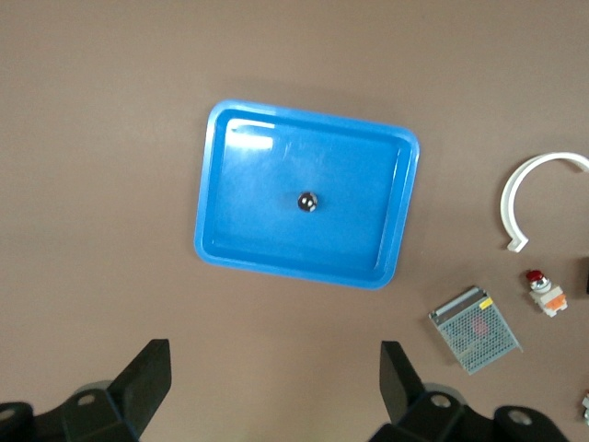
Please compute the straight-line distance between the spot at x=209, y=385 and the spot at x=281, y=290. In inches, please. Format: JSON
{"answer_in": 9.0}
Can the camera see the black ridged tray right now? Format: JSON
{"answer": false}
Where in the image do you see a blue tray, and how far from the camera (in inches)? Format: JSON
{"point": [213, 184], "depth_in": 22.9}
